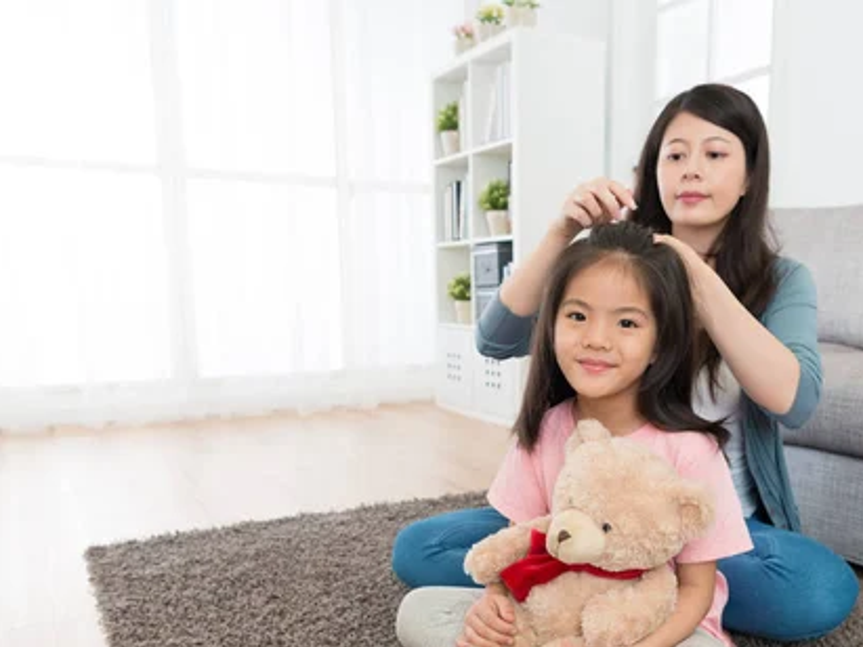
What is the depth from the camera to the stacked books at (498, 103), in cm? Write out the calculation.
Edges: (498, 65), (497, 141)
True size across the view: about 30.7 cm
Size in pixels = sqrt((498 - 497)^2 + (141 - 65)^2) = 76 px
Focal length: about 830 px
Depth = focal length * true size / size in pixels = 830 * 30.7 / 76 = 335.3 cm
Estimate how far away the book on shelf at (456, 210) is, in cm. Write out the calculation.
Edges: (455, 179), (455, 241)
True size across the view: about 28.2 cm
Size in pixels = 241 - 179 = 62 px
Depth = focal length * true size / size in pixels = 830 * 28.2 / 62 = 377.5 cm
